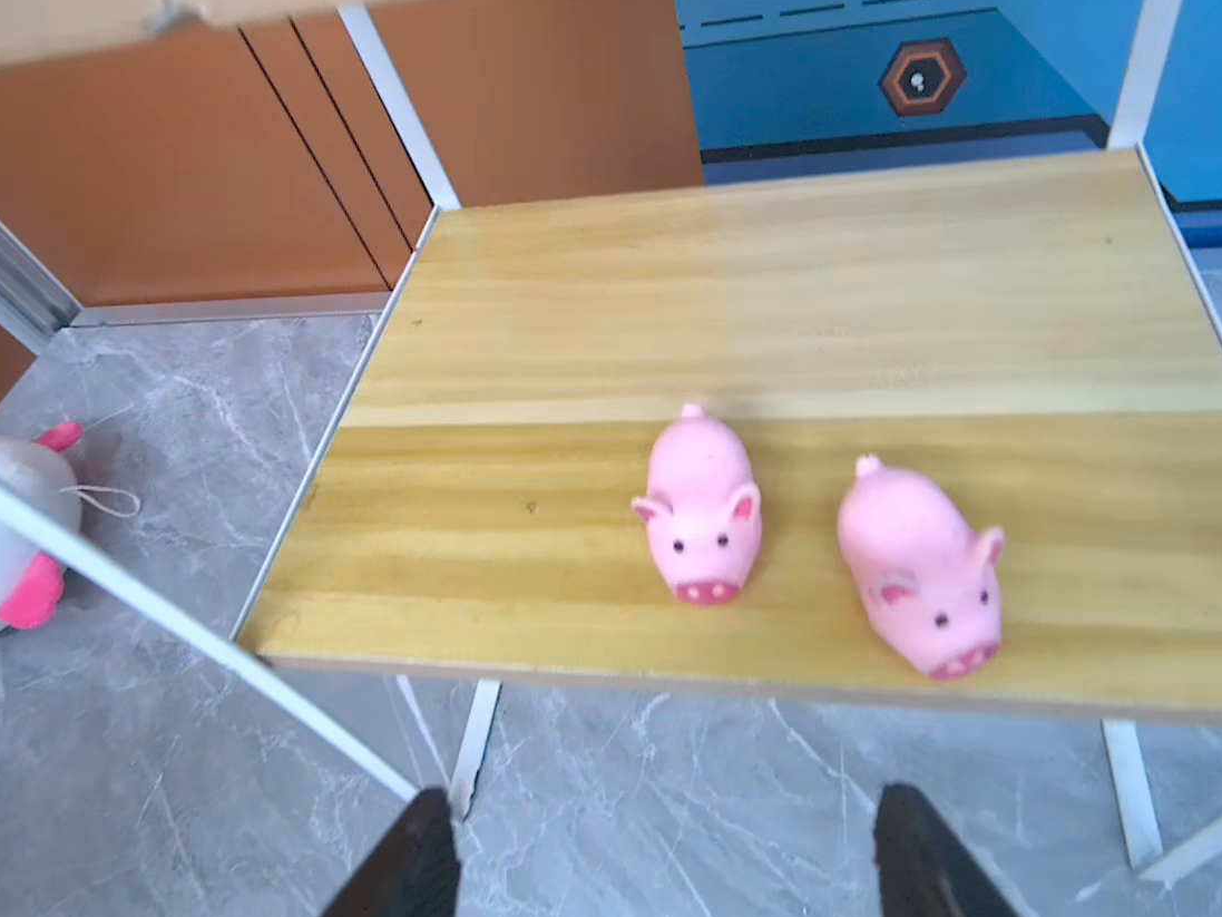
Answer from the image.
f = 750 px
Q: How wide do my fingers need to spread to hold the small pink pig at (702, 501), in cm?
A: 3.0 cm, roughly.
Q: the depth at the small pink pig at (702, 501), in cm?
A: 19.2 cm.
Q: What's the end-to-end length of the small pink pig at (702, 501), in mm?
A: Looks like 46 mm.
